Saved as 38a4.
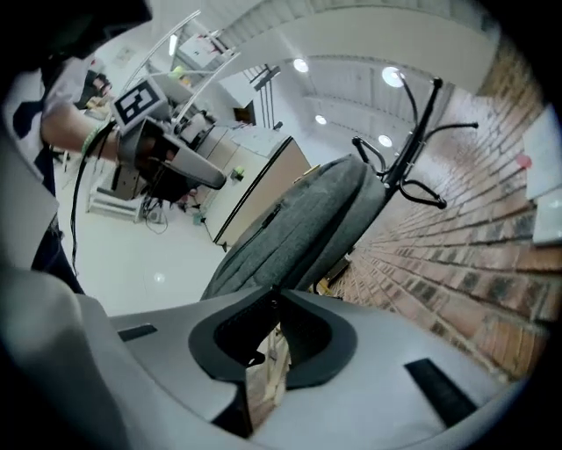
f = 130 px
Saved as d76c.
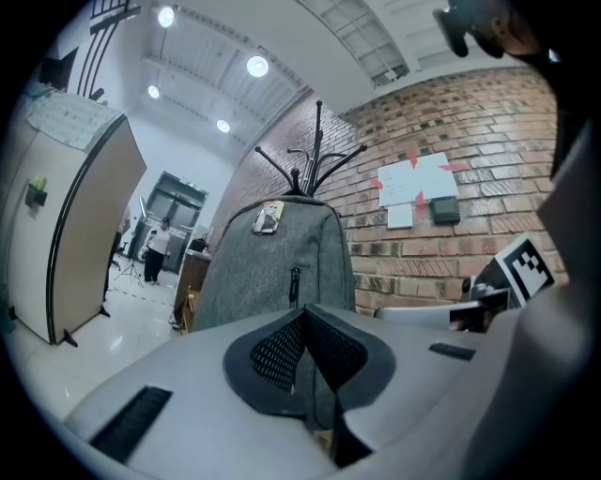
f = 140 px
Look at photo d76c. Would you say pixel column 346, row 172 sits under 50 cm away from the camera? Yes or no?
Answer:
no
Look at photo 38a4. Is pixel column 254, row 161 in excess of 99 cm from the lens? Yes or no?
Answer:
yes
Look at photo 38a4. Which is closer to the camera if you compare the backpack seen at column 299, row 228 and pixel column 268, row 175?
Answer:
It's the backpack seen at column 299, row 228.
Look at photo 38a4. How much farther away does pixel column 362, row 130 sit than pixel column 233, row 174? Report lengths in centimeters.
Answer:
The gap is 194 cm.
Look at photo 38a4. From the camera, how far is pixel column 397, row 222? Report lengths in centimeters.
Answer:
Somewhere near 101 cm.
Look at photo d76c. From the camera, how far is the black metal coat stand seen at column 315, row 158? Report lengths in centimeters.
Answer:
Maybe 45 cm.
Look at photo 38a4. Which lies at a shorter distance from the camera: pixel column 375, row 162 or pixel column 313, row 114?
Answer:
Pixel column 375, row 162, it seems.
